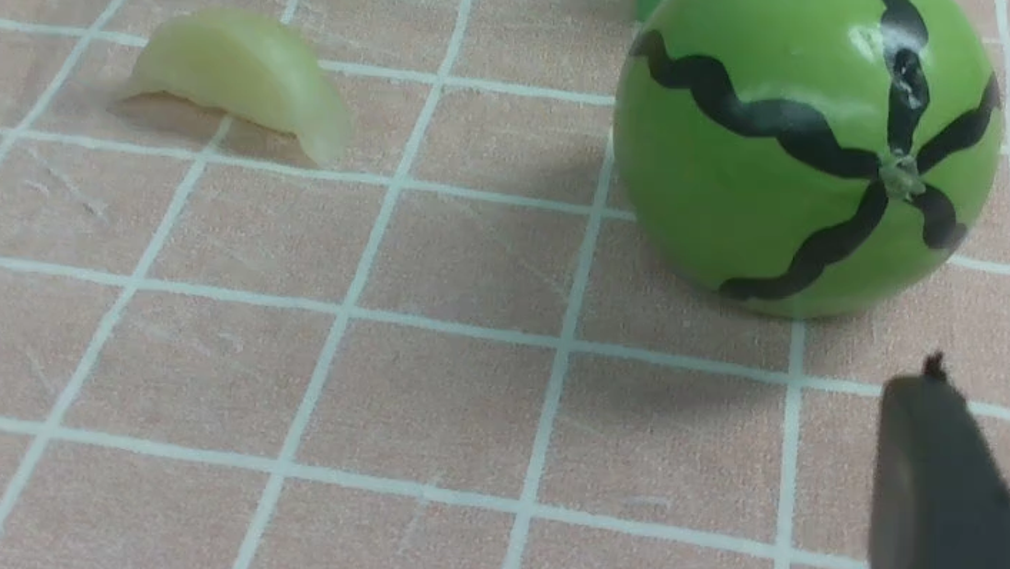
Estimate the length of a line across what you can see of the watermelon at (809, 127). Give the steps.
True size ≈ 7.6 cm
Opposite edges: (615, 127), (1002, 127)
Size in pixels = 1002 − 615 = 387 px
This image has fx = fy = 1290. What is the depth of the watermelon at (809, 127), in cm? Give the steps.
Depth = focal length × true size / size in pixels = 1290 × 7.6 / 387 = 25.3 cm
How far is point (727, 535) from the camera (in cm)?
24.4
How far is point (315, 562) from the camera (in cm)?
24.0
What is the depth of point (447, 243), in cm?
29.9
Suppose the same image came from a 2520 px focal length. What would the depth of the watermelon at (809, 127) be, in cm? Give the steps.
Depth = focal length × true size / size in pixels = 2520 × 7.6 / 387 = 49.5 cm
